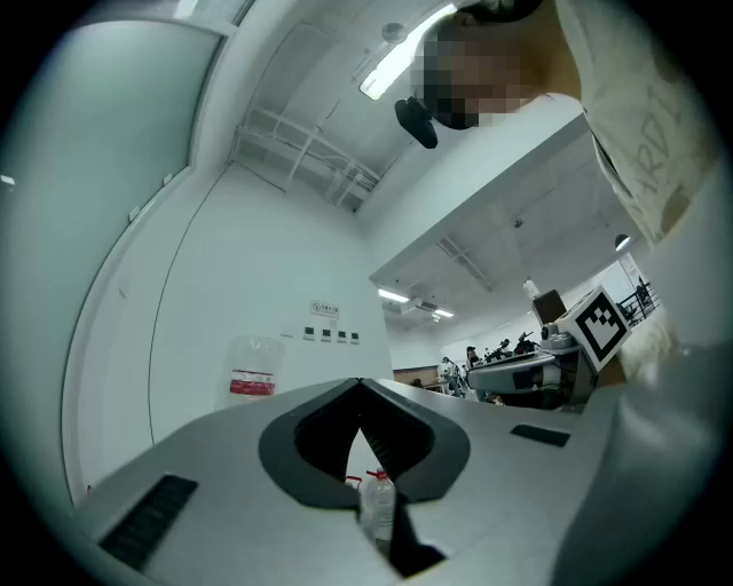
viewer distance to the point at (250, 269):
43.2 inches
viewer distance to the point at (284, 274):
50.4 inches
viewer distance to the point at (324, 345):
48.3 inches
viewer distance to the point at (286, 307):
46.1 inches
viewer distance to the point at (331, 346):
49.6 inches
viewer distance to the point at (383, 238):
78.6 inches
